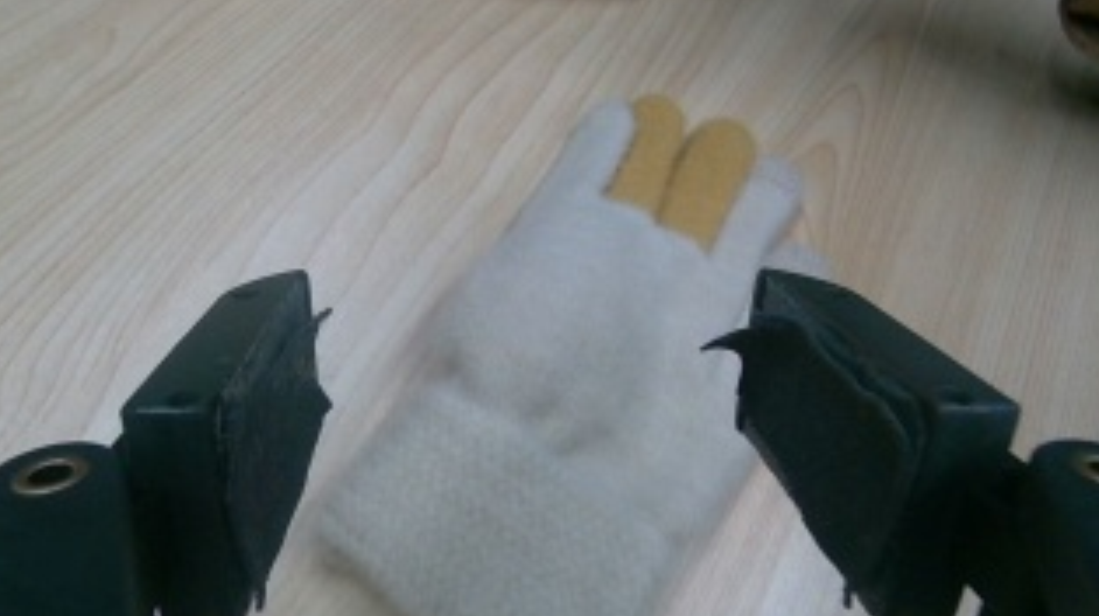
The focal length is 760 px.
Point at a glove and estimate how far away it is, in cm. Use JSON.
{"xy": [554, 467], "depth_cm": 18.4}
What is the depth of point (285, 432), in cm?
9.1
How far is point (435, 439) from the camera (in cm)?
18.1
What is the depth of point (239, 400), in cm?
7.8
